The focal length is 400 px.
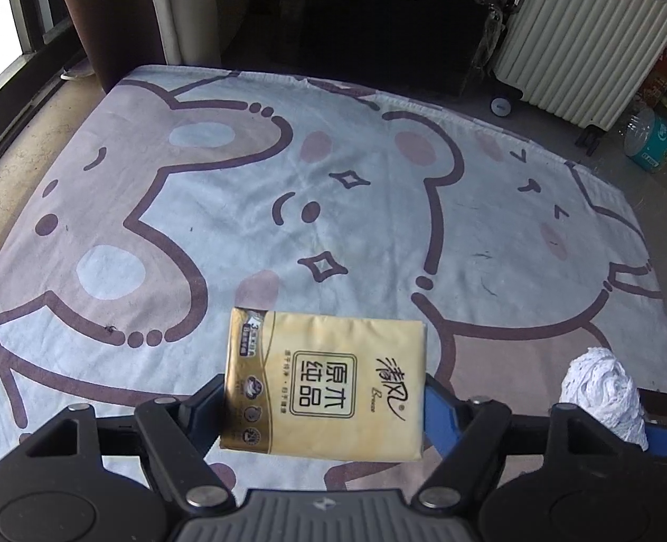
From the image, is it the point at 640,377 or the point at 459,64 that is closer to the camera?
the point at 640,377

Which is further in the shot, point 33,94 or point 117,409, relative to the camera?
point 33,94

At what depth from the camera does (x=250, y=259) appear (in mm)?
293

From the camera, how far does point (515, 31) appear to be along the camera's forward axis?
25.61 inches

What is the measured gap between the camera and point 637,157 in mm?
859

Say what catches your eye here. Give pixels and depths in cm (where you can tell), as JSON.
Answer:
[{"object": "bottle pack", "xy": [648, 142]}, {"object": "yarn ball", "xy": [604, 390], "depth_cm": 14.4}, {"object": "cartoon blanket", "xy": [218, 200], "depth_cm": 32.1}, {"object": "white suitcase", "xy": [594, 27], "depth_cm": 56.8}, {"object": "yellow tissue pack", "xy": [324, 380], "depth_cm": 12.9}]

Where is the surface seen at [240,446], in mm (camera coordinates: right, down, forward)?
(-31, 59, 120)

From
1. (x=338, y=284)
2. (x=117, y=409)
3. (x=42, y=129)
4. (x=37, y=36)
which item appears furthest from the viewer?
(x=42, y=129)

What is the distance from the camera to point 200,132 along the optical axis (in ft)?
1.19

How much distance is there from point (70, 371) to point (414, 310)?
260 mm

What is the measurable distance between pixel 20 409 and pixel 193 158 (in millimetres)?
265

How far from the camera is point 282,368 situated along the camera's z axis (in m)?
0.13

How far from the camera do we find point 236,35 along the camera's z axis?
72.4 centimetres

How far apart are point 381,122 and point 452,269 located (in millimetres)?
188

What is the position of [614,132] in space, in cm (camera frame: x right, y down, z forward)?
(87.4, -44.2, 93.7)

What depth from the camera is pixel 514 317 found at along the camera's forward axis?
30.8 cm

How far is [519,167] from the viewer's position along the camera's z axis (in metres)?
0.42

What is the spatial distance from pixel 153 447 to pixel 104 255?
257mm
